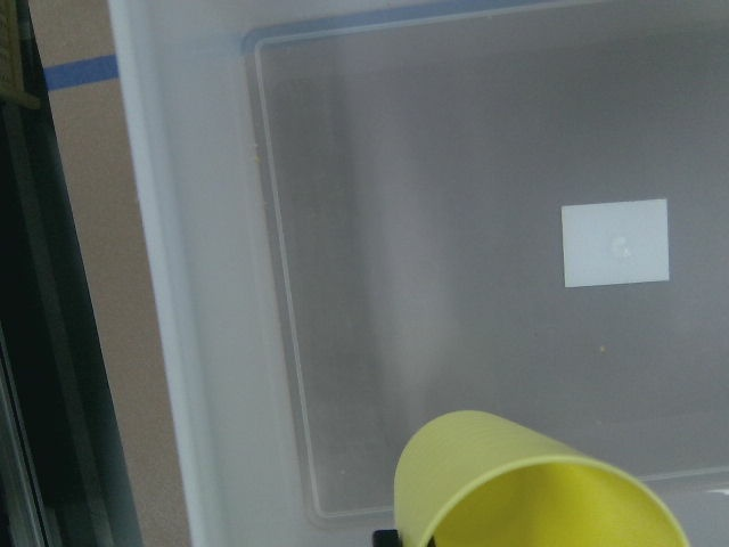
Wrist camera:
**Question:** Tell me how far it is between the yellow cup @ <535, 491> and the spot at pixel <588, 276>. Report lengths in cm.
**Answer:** About 9.2 centimeters

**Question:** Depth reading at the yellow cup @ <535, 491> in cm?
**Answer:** About 20.8 centimeters

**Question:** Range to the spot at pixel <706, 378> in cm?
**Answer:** About 23.2 centimeters

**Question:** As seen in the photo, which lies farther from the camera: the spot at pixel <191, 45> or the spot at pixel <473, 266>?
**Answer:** The spot at pixel <473, 266>

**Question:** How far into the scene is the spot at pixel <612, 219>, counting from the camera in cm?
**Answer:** About 22.7 centimeters

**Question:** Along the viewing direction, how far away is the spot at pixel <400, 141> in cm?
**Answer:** About 22.7 centimeters

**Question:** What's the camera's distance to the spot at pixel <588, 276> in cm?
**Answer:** About 23.0 centimeters

